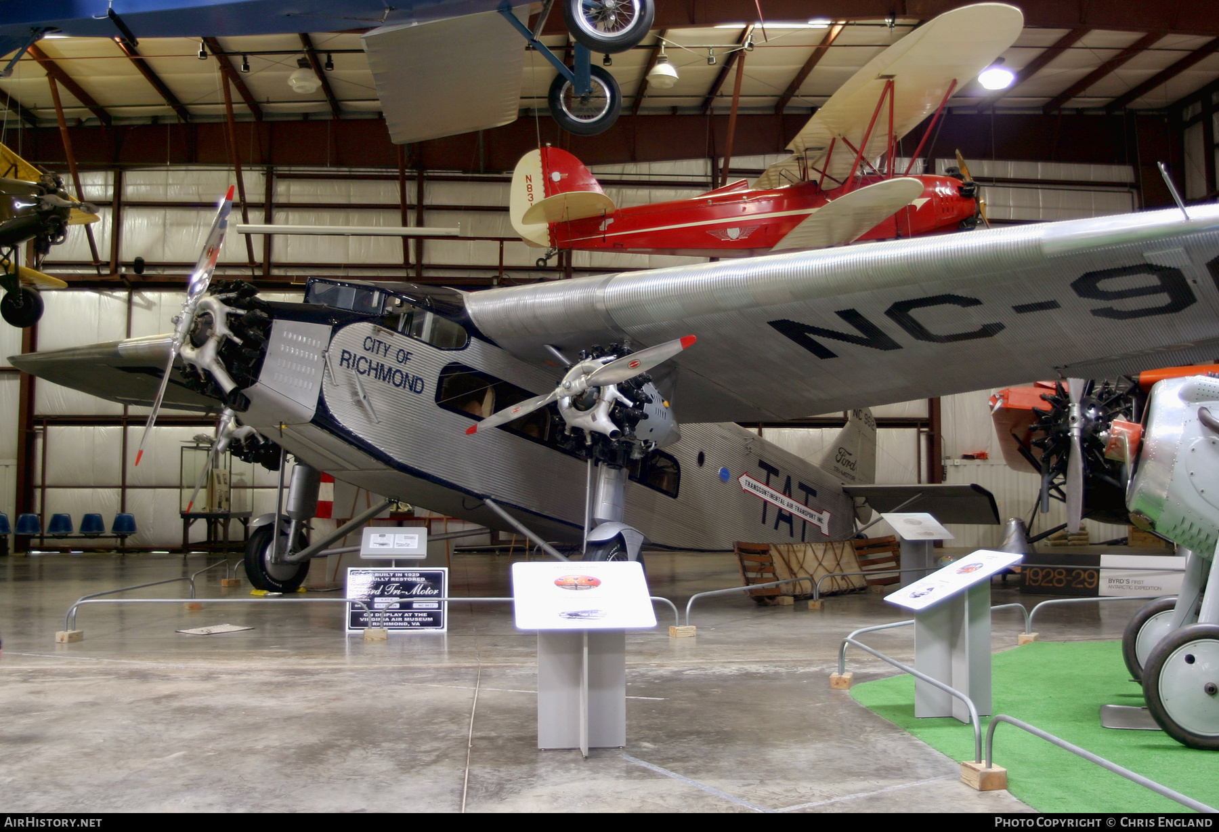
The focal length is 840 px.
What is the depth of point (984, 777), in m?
4.008
